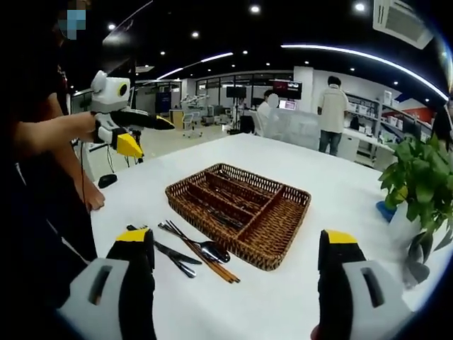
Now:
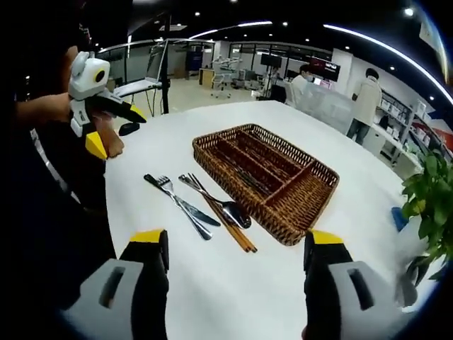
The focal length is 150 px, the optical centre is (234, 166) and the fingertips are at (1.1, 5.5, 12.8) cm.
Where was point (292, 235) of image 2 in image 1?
[269, 261]
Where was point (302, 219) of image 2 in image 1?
[279, 243]
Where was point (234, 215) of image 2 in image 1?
[213, 253]
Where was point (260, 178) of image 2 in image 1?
[232, 215]
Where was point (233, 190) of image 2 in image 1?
[208, 231]
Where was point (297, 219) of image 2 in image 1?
[274, 245]
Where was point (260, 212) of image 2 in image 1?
[235, 246]
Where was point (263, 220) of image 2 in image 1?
[240, 253]
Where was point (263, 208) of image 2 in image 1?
[236, 243]
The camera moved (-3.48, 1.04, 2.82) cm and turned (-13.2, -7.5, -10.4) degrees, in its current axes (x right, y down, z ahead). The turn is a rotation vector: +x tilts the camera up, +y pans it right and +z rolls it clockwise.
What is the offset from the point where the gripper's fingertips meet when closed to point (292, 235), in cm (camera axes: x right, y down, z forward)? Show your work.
Same point in image 1: (269, 261)
Lens distortion: too large to triangulate
Depth by eye: about 23.2 cm
Right of the camera: about 10.5 cm
Down from the camera: about 12.4 cm
From the fingertips = (right, down, depth) - fingertips = (10.5, 12.4, 23.2) - (1.1, 5.5, 12.8) = (9.4, 6.9, 10.4) cm
Would the fingertips close on that exact spot? no
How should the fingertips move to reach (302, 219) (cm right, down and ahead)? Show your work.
Same point in image 1: (279, 243)
Lens distortion: too large to triangulate
Depth by eye: about 29.5 cm
Right of the camera: about 15.3 cm
Down from the camera: about 11.9 cm
From the fingertips = (right, down, depth) - fingertips = (15.3, 11.9, 29.5) - (1.1, 5.5, 12.8) = (14.2, 6.4, 16.7) cm
Would the fingertips close on that exact spot? no
